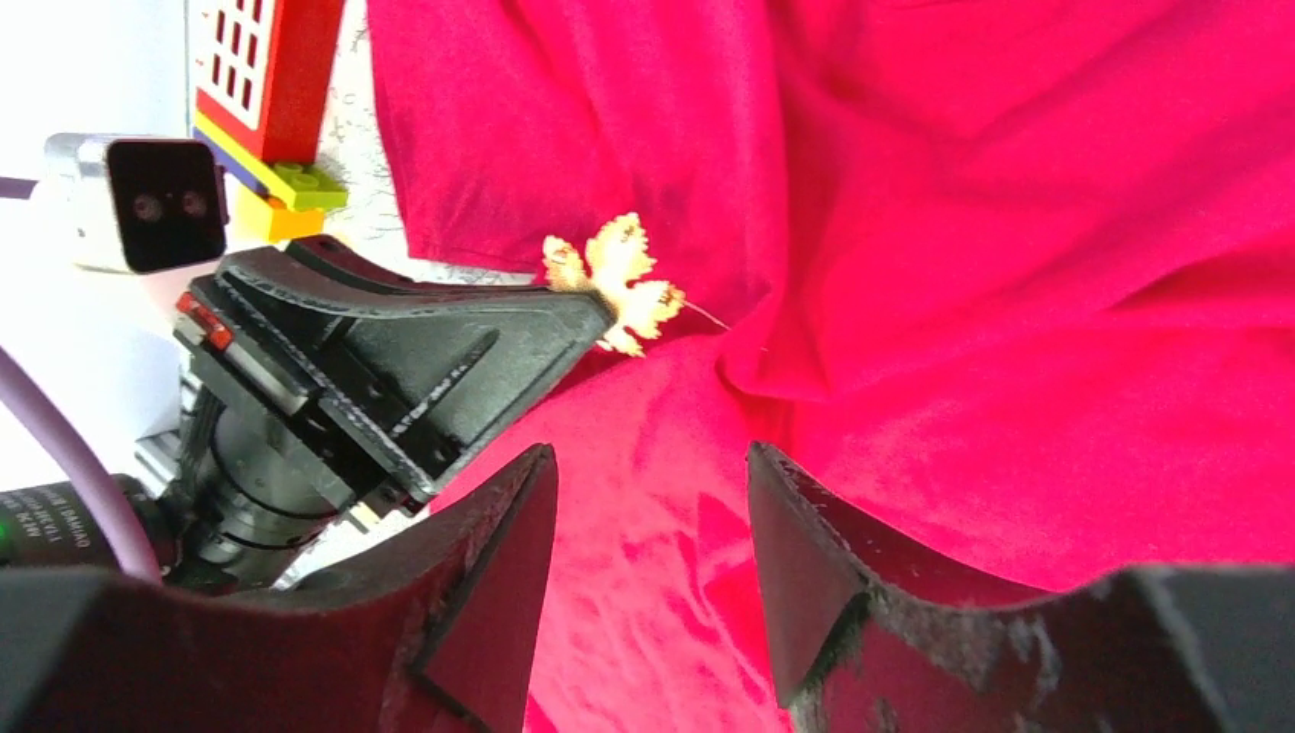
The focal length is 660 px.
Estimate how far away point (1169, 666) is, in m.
0.03
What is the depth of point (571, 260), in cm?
20.5
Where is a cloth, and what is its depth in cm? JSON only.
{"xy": [959, 191], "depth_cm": 20.6}
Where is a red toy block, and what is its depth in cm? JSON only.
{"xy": [268, 60], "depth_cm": 32.0}
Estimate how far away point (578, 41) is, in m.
0.26
